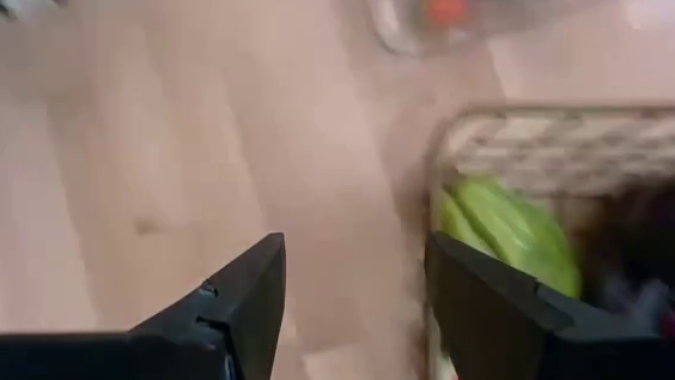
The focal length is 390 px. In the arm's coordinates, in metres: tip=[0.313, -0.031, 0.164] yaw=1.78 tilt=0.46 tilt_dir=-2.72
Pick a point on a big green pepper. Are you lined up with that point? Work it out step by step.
Big green pepper: at (512, 228)
Going straight down, the gripper lands at: (354, 232)
Error right in the picture ≈ 0.085 m
Error up in the picture ≈ 0.004 m
Picture right, in the arm's axes = (cos(yaw), sin(yaw)) = (cos(1.78), sin(1.78)) = (-0.208, 0.978)
Picture up, in the arm's axes = (-sin(yaw), cos(yaw)) = (-0.978, -0.208)
Move = error right · picture right + error up · picture up = 0.085 · (-0.208, 0.978) + 0.004 · (-0.978, -0.208) = (-0.022, 0.082) m
Target = tip + move = (0.313, -0.031) + (-0.022, 0.082) = (0.291, 0.051) m
Distance to move = √((-0.022)² + 0.082²) = 0.085 m
Lined up (within 0.02 m)? 0.085 ≥ 0.02, so no
